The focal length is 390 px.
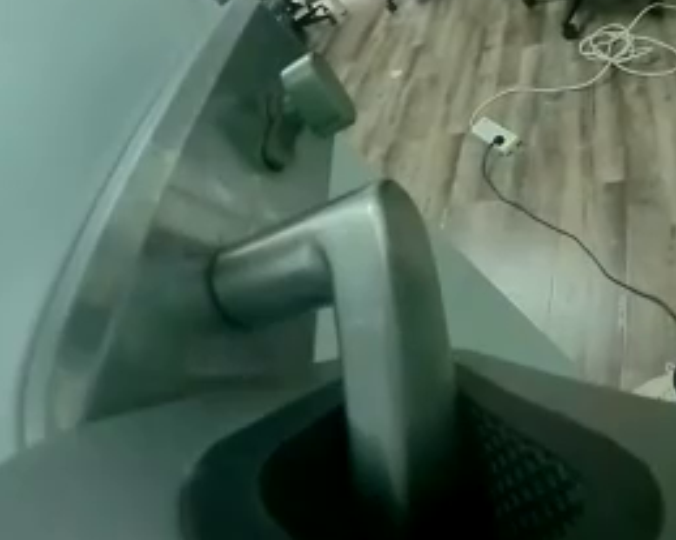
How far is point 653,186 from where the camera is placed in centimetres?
85.4

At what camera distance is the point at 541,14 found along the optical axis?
4.301ft

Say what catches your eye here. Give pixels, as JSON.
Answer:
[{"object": "handle", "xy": [379, 311]}]

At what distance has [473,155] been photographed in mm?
1305

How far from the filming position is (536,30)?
1.301m

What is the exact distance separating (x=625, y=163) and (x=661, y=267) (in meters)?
0.344

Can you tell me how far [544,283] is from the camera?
0.999m

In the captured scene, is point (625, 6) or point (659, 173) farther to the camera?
point (625, 6)

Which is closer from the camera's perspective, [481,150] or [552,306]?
[552,306]

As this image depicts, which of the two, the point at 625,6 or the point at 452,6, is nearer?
the point at 625,6

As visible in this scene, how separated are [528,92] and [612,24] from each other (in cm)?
46.3

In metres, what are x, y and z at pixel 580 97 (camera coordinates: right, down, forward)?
(0.832, -0.561, 1.079)

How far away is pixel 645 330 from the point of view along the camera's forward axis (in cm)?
79.1

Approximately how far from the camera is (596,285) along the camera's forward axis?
2.960ft

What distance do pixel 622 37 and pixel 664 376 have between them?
1188 mm

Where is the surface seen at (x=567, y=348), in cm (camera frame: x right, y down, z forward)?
(56.5, 22.5, 90.8)

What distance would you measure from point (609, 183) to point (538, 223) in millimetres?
242

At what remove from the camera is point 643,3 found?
98.4 cm
